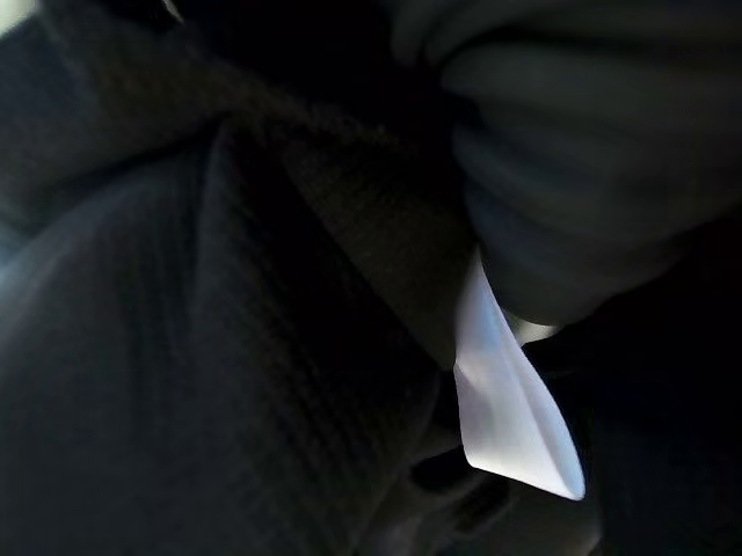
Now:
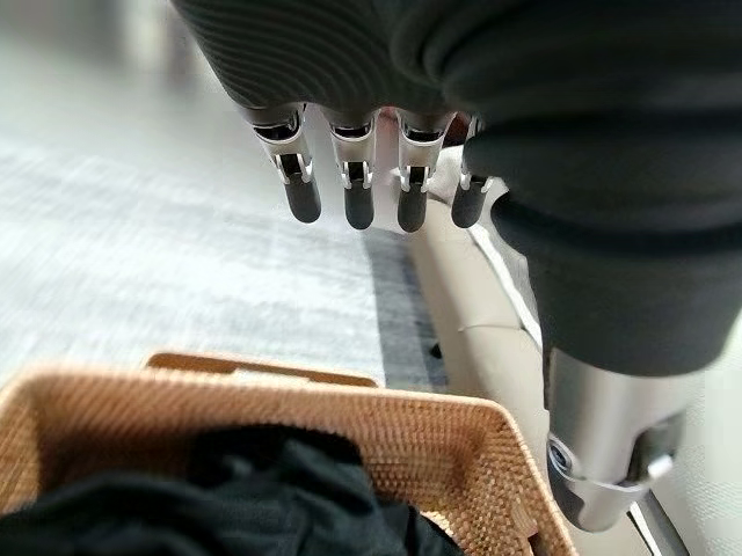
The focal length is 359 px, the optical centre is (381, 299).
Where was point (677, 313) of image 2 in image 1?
on the gripper
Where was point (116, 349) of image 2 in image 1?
out of view
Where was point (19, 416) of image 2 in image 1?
out of view
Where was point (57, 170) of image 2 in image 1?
out of view
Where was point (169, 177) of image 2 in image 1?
out of view
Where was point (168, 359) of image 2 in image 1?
out of view
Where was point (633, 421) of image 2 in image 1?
moved
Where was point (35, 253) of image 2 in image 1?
out of view
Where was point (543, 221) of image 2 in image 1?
on the gripper
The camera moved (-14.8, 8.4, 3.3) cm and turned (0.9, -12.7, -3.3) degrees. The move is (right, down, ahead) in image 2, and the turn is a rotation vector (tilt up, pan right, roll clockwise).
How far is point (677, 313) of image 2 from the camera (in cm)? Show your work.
Same point in image 1: it moves with the camera, so can't triangulate
Depth by eye ~ 5.1 cm
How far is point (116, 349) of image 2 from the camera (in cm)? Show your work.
Same point in image 1: out of view, so can't triangulate
Depth by eye ~ 52.4 cm
